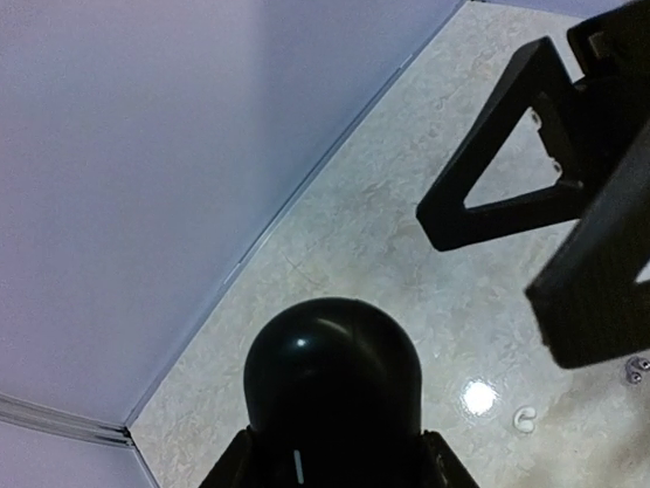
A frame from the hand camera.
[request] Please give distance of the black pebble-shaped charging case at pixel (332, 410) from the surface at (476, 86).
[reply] The distance is about 65.3 cm.
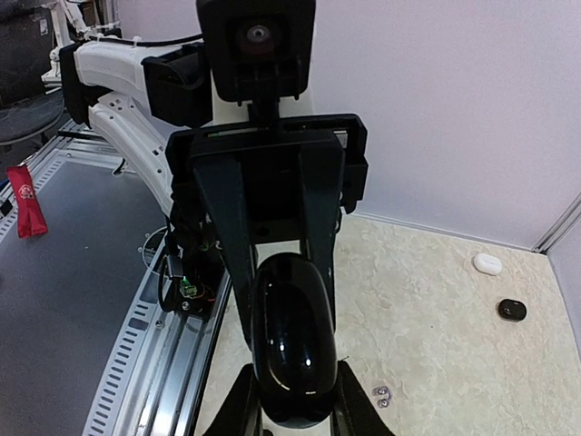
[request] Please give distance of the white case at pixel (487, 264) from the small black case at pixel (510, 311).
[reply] The distance is about 10.4 cm.
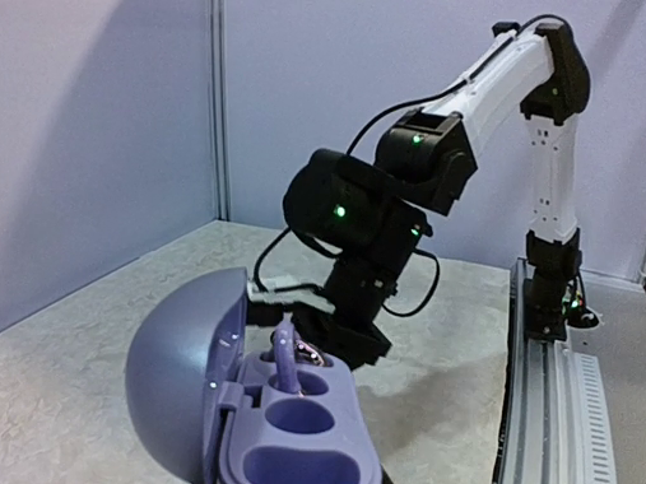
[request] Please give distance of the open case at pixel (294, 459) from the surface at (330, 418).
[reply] The distance is about 1.4 cm.
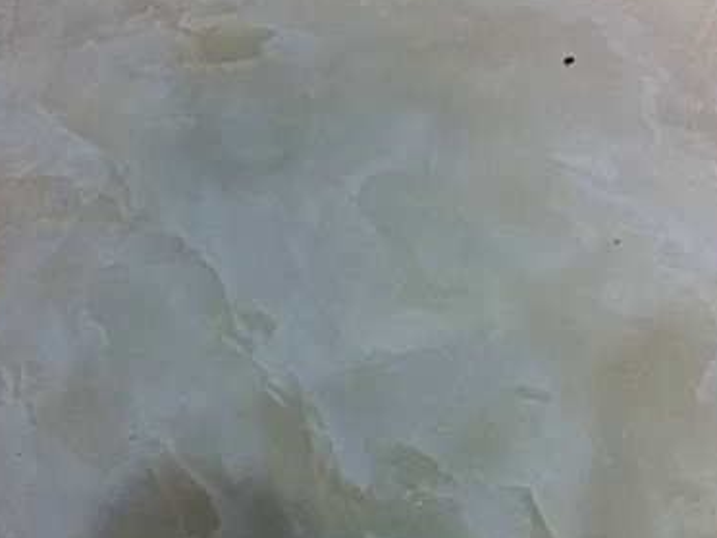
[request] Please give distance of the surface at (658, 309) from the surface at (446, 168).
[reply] The distance is about 5.4 cm.
